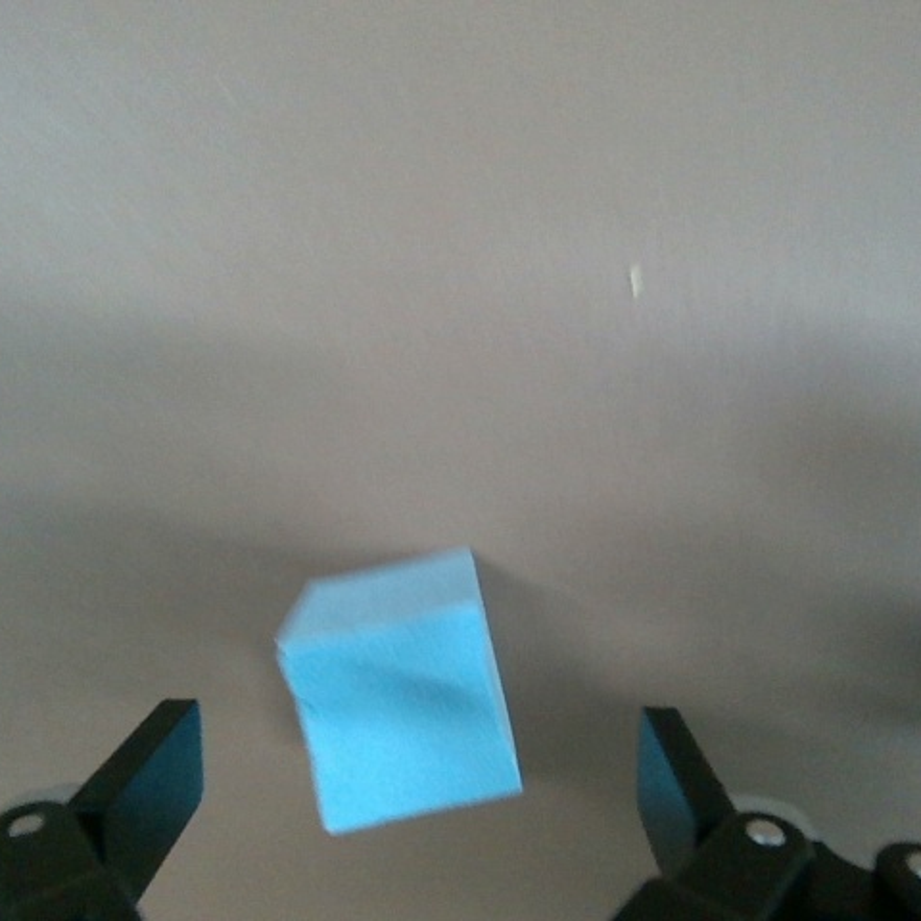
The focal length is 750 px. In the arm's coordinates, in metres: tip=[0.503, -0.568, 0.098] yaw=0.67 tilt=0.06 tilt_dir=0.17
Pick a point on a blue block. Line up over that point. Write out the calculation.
Blue block: pixel (401, 693)
Spot straight below the gripper: (423, 681)
Error right in the image: about -0.005 m
Error up in the image: about -0.003 m
Image right, in the arm's axes = (cos(yaw), sin(yaw)) = (cos(0.67), sin(0.67)) = (0.784, 0.621)
Image up, in the arm's axes = (-sin(yaw), cos(yaw)) = (-0.621, 0.784)
Move = error right * image right + error up * image up = -0.005 * (0.784, 0.621) + (-0.003) * (-0.621, 0.784) = (-0.002, -0.005) m
Target = tip + move = (0.503, -0.568) + (-0.002, -0.005) = (0.501, -0.573) m
Length of the move = sqrt((-0.002)^2 + (-0.005)^2) = 0.005 m
Already lined up (within 0.02 m)? 0.005 < 0.02, so yes
